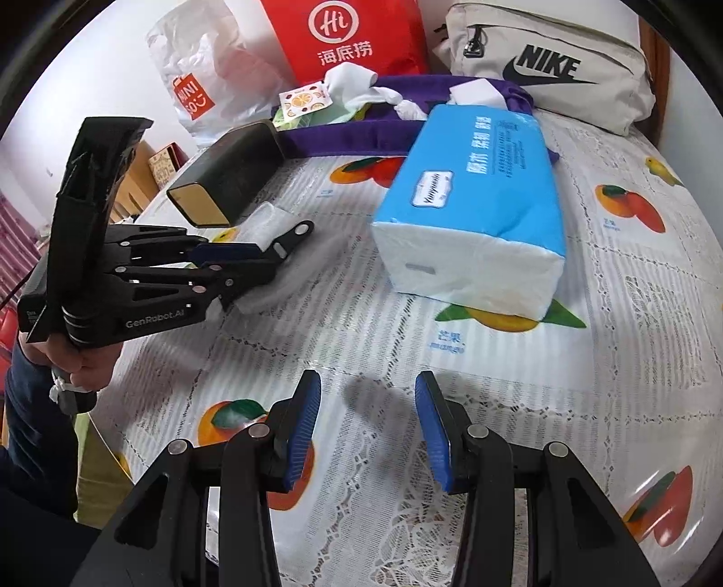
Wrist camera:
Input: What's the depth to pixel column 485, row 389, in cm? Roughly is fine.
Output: approximately 12 cm
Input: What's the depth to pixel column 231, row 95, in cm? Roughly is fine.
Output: approximately 34 cm
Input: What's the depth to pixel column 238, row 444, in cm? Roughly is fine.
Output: approximately 7 cm
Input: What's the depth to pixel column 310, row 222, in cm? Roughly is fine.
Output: approximately 20 cm
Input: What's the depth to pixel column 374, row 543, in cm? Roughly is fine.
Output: approximately 9 cm
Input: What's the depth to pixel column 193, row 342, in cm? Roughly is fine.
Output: approximately 18 cm
